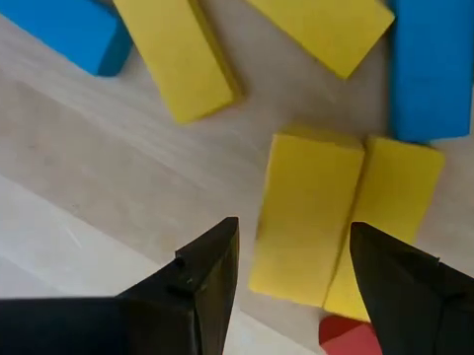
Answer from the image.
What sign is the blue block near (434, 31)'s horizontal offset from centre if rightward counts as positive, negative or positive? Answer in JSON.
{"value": "positive"}

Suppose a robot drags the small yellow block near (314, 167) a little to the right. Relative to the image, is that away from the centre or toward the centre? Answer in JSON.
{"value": "away from the centre"}

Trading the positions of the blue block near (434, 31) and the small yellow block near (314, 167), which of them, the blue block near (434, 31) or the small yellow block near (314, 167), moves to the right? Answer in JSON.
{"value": "the small yellow block"}

